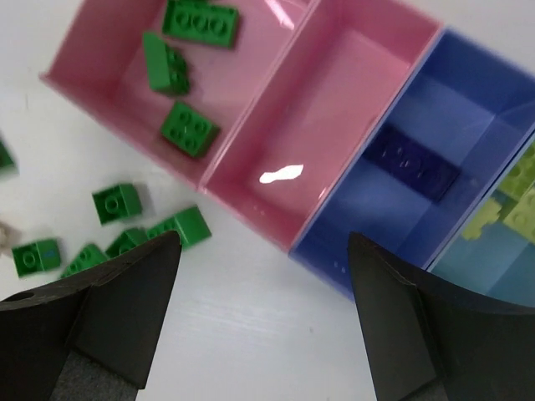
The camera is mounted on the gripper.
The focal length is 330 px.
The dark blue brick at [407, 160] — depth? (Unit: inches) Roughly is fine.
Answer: about 10 in
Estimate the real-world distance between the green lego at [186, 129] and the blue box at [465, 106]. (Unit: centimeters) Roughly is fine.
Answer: about 22 cm
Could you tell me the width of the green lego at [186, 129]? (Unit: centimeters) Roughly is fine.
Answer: about 4 cm
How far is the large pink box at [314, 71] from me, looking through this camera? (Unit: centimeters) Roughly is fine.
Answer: about 27 cm
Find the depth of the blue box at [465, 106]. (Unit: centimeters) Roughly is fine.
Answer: about 25 cm
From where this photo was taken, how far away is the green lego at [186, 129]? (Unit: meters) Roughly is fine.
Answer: about 0.28 m
